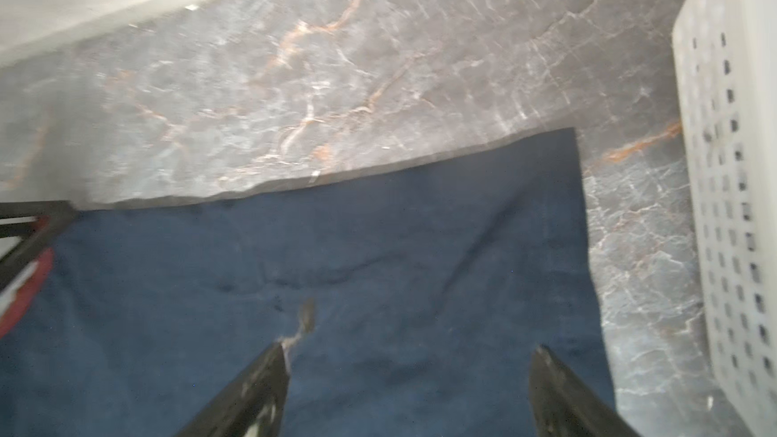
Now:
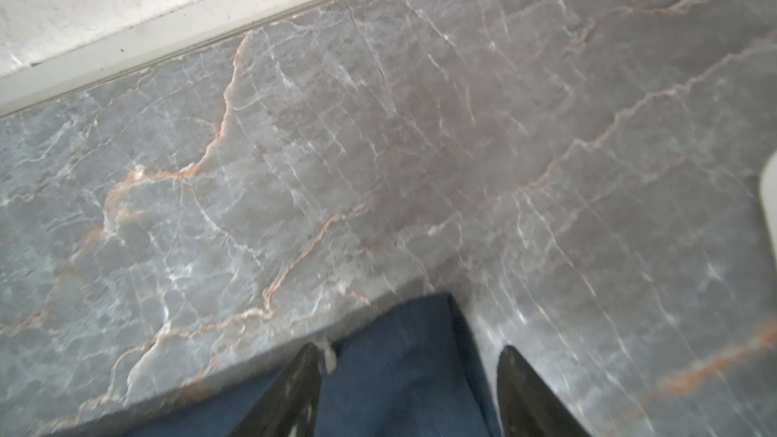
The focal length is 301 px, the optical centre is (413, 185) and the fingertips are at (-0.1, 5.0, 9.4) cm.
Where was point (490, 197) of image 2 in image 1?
[512, 45]
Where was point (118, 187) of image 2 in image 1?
[289, 35]
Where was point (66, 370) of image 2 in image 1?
[247, 139]
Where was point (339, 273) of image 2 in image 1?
[416, 87]
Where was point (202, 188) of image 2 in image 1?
[339, 36]
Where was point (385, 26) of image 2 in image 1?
out of view
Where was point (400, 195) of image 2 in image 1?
[458, 43]
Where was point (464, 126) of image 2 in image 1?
[501, 3]
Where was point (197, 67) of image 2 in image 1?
out of view
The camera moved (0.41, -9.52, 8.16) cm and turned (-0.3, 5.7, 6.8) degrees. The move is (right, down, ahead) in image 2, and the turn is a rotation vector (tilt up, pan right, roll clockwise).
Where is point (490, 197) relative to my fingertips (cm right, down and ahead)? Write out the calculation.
Same point in image 1: (512, 45)
Lens distortion: small, but non-square pixels can throw off triangulation
Depth ≈ 11.6 cm
Right of the camera = (x - centre x) · depth / focal length = (490 - 413) · 11.6 / 301 = 3.0 cm
Down from the camera = (y - centre y) · depth / focal length = (197 - 185) · 11.6 / 301 = 0.5 cm
From the fingertips = (right, down, depth) - fingertips = (3.0, 0.5, 11.6) - (-0.1, 5.0, 9.4) = (3.1, -4.5, 2.2) cm
Would the fingertips close on that exact spot? no
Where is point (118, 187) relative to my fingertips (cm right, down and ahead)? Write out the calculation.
Same point in image 1: (289, 35)
Lens distortion: small, but non-square pixels can throw off triangulation
Depth ≈ 13.3 cm
Right of the camera = (x - centre x) · depth / focal length = (118 - 413) · 13.3 / 301 = -13.0 cm
Down from the camera = (y - centre y) · depth / focal length = (187 - 185) · 13.3 / 301 = 0.1 cm
From the fingertips = (right, down, depth) - fingertips = (-13.0, 0.1, 13.3) - (-0.1, 5.0, 9.4) = (-12.9, -4.9, 3.9) cm
Would the fingertips close on that exact spot? no
